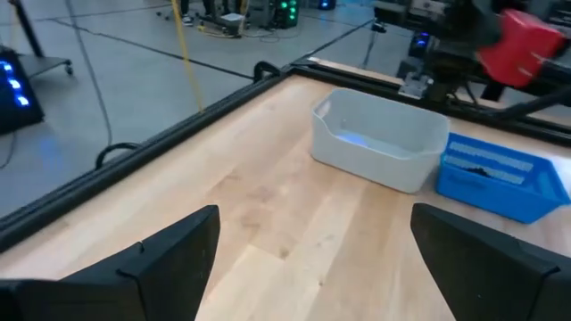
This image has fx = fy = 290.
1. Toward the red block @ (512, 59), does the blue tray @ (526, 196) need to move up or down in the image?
Up.
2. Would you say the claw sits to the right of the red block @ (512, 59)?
No.
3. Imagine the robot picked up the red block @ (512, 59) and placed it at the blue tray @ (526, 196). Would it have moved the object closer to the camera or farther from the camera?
Farther.
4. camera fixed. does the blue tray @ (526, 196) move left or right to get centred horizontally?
Left.
